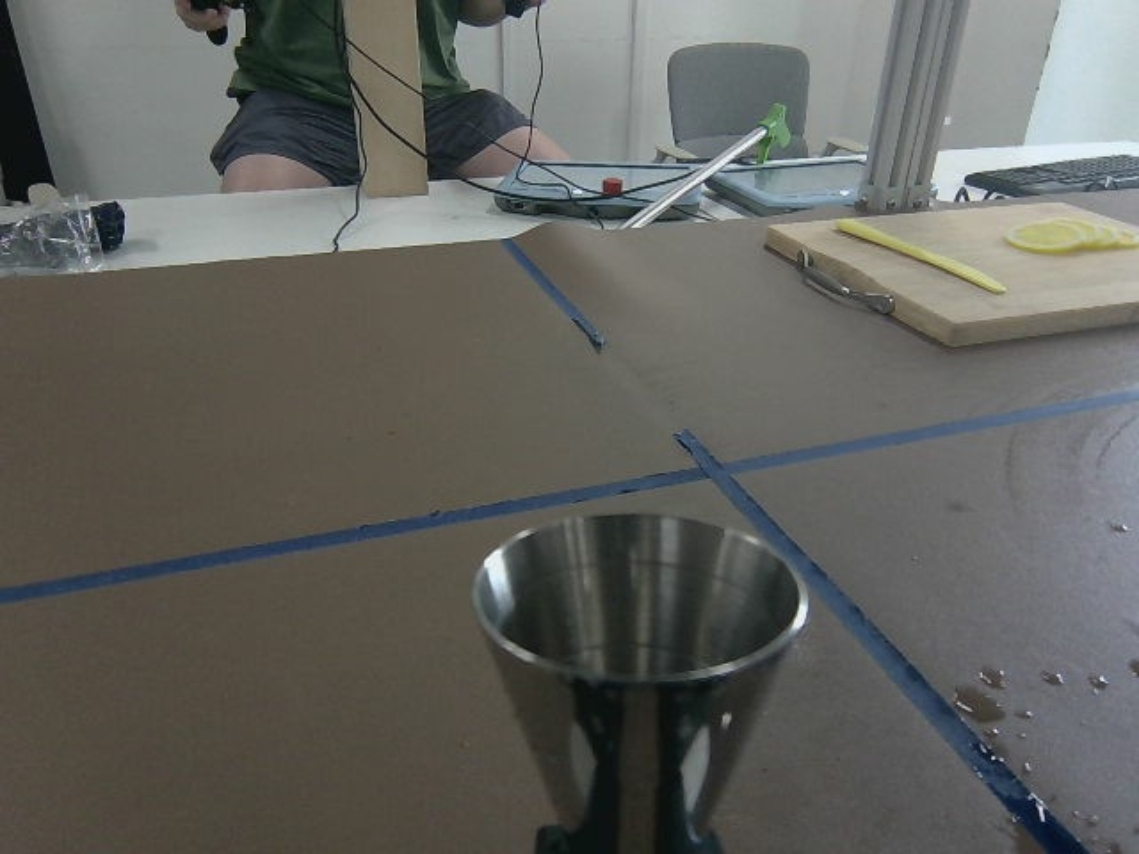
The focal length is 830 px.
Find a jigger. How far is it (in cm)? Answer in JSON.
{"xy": [638, 630], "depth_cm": 17.6}
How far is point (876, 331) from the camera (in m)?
0.551
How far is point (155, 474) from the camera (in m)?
0.392
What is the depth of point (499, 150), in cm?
150.5
